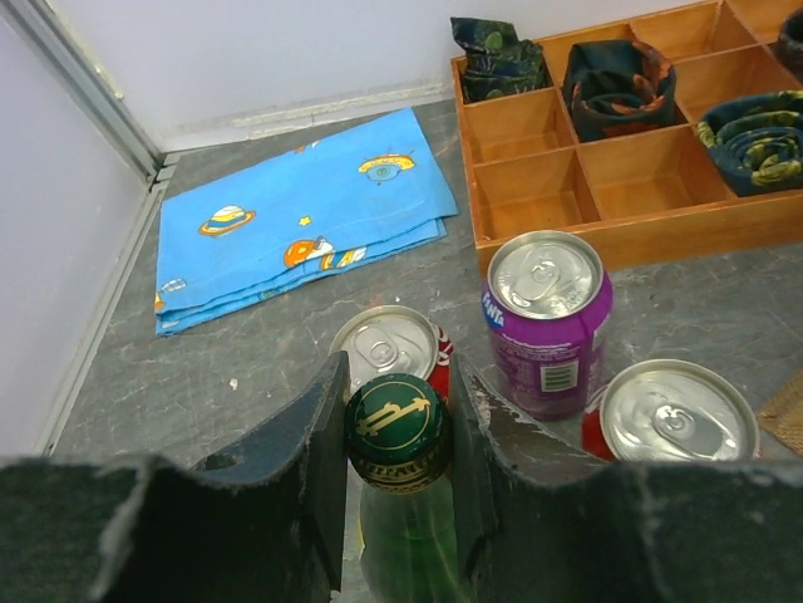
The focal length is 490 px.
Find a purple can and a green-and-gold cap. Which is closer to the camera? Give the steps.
Purple can: pixel (547, 295), depth ≈ 23.1 cm
Green-and-gold cap: pixel (397, 420), depth ≈ 11.5 cm
Depths: 11.5 < 23.1
Closer: green-and-gold cap
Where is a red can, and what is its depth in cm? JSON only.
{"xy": [385, 339], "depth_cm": 23.5}
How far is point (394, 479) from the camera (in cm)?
11.4
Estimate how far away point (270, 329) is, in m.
0.41
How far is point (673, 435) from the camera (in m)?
0.18
